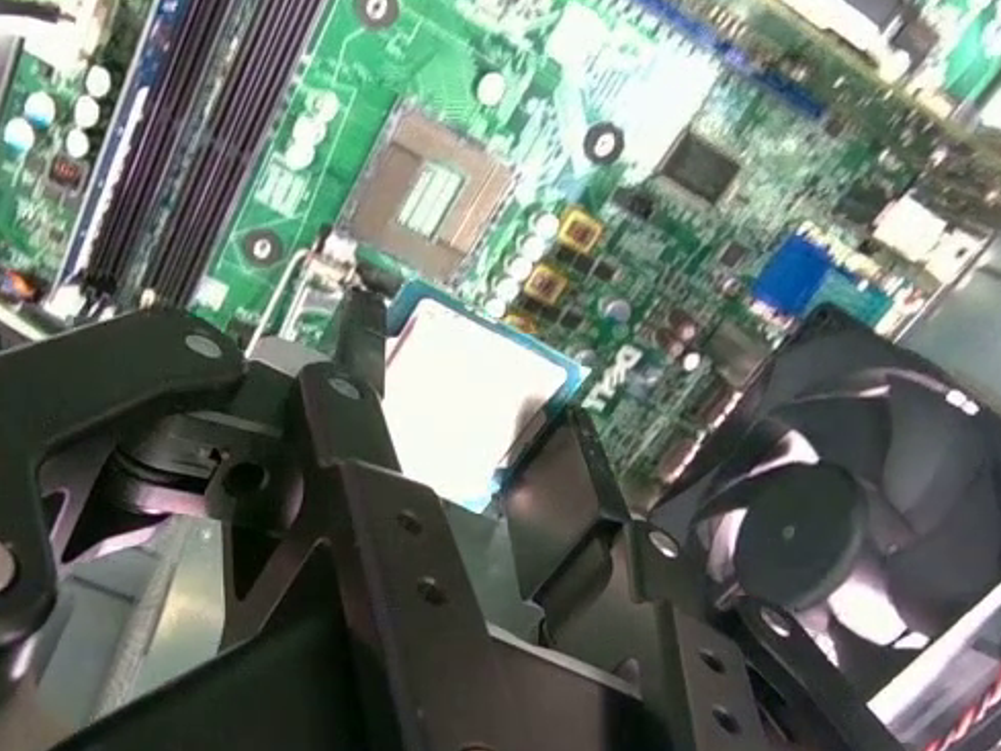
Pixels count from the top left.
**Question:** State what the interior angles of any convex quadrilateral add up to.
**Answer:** The interior angles of any convex quadrilateral add up to 360 degrees.

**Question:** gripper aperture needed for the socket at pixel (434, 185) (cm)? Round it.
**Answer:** 4 cm

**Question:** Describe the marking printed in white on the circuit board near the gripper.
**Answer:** It is the word "DELL" in white letters, printed at a slant.

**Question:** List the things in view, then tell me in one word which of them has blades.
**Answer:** Fan

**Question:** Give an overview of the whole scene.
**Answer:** A black gripper reaches in from the bottom of the view and holds a flat, square metallic part with a blue-green edge over an open computer. Below it is a green circuit board with a square socket, long dark slots and many small components. A dark fan sits at the right.

